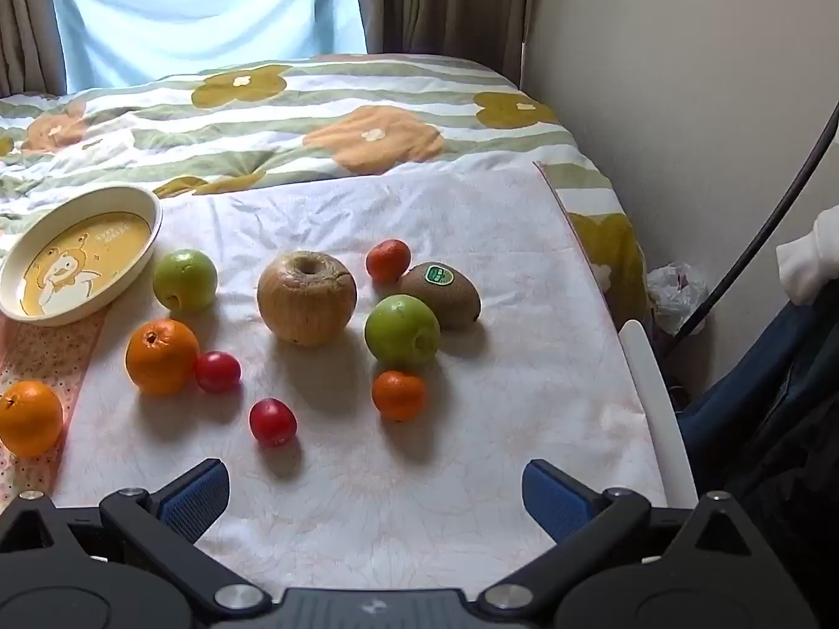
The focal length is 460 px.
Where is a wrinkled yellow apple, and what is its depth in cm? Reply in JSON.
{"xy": [305, 298], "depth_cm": 30.7}
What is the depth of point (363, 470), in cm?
29.6
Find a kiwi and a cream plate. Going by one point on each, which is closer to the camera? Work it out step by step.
Kiwi: at (444, 296), depth: about 34.4 cm
Cream plate: at (12, 271), depth: about 37.9 cm
Compare the depths: 34.4 < 37.9
Closer: kiwi
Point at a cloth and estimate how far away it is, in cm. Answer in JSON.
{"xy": [428, 499], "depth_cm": 28.3}
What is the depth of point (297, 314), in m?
0.311
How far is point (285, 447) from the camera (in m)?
0.304
